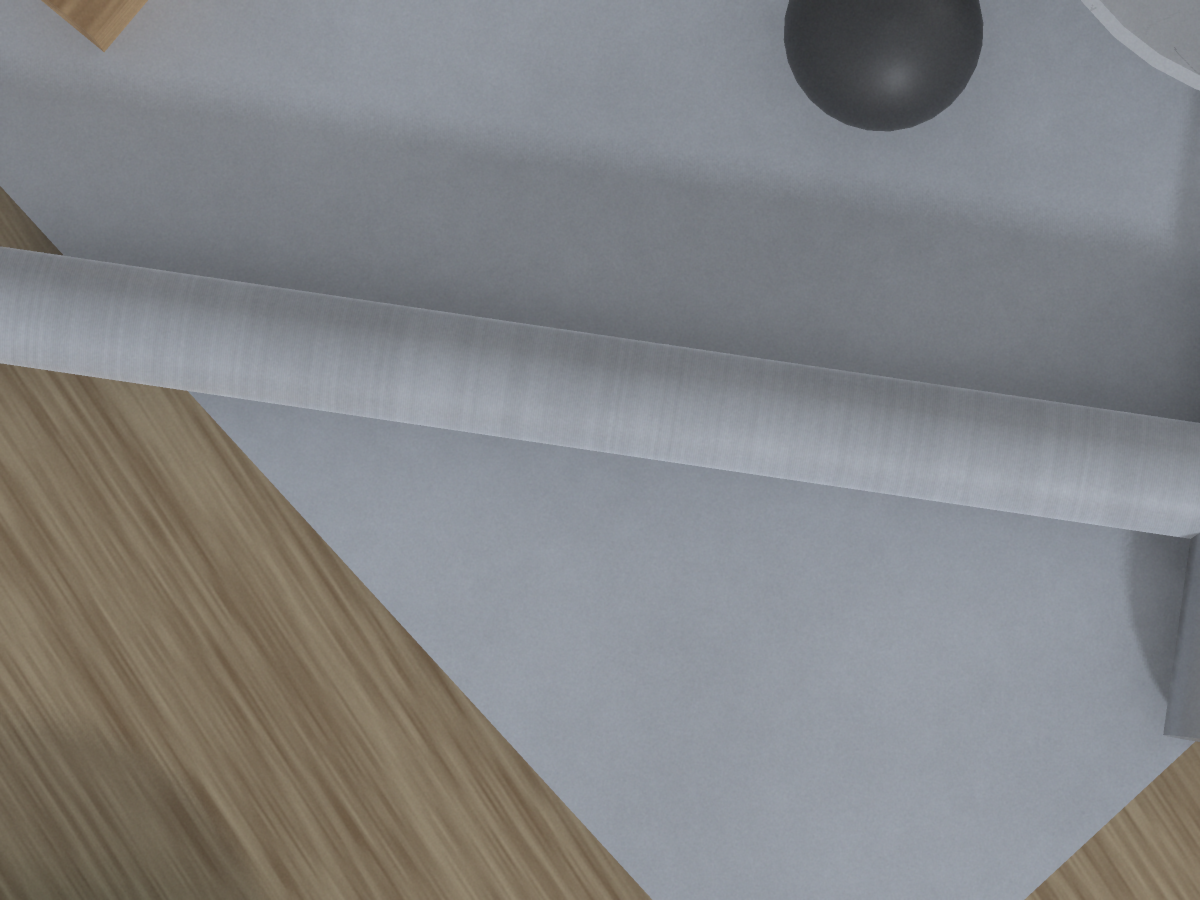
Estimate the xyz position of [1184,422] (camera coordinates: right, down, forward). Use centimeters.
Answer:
(12.5, -0.6, 104.2)

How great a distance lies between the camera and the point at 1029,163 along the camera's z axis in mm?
1063

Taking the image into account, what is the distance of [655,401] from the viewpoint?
40.69 inches

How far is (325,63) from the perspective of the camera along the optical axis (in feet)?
3.49

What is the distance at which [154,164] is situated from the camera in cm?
106.3

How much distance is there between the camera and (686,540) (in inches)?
41.61

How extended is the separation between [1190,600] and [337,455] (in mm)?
187

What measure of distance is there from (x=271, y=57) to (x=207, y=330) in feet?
0.23

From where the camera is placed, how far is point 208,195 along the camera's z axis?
106.2 centimetres

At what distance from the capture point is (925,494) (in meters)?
1.04

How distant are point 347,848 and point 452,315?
11.8 centimetres

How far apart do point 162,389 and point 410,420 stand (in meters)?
0.06

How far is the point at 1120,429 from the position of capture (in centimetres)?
103.5

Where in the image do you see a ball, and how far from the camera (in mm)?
(883,57), 1023 mm

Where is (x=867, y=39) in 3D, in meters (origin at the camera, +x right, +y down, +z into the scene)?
(0.056, -0.086, 1.022)
